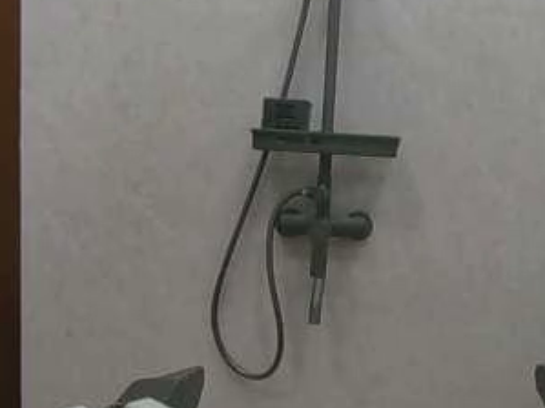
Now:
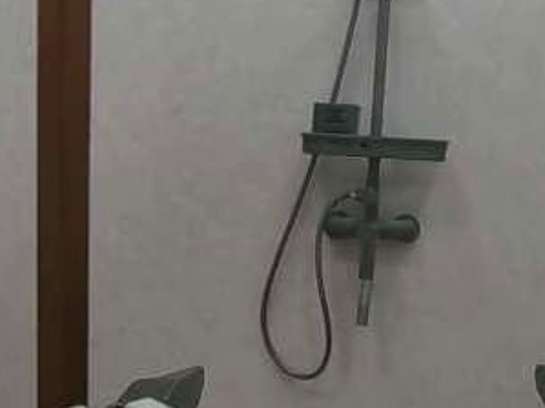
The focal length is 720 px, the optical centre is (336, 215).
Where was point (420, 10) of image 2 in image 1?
[371, 4]
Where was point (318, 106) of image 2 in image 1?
[268, 102]
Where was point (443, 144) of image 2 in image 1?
[395, 141]
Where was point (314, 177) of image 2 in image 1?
[265, 174]
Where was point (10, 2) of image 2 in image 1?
out of view
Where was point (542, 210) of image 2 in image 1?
[494, 206]
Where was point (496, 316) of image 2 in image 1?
[449, 313]
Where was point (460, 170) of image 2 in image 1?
[412, 166]
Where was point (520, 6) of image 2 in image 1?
[471, 2]
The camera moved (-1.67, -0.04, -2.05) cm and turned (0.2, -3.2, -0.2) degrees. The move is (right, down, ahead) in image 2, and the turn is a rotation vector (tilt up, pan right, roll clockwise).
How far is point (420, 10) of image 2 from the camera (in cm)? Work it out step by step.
Same point in image 1: (371, 4)
Lens distortion: small
With the camera's turn undone = (371, 4) rotated by (-0.2, 3.2, 0.2) degrees = (412, 6)
Disparity in x = 412 - 420 = -8 px, too small to triangulate
Estimated depth ~ 143.5 cm
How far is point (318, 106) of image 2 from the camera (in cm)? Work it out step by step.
Same point in image 1: (268, 102)
Lens distortion: small
With the camera's turn undone = (268, 102) rotated by (-0.2, 3.2, 0.2) degrees = (309, 105)
Disparity in x = 309 - 318 = -9 px, too small to triangulate
Estimated depth ~ 135.5 cm
